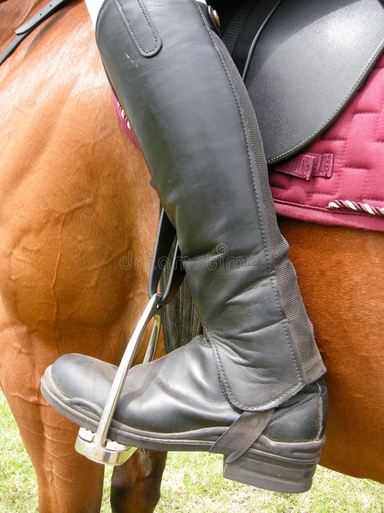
Question: Estimate the distance from the camera to the silver metal stirrup. Report lengths in millimetres. Answer in JSON.
Answer: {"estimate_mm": 664}

Question: How long is the boot heel, as best you can tell, in millimetres? Answer in JSON.
Answer: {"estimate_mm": 82}

Question: Tell me the actual length of the boot sole. Report lengths in millimetres. Answer in JSON.
Answer: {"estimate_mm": 261}

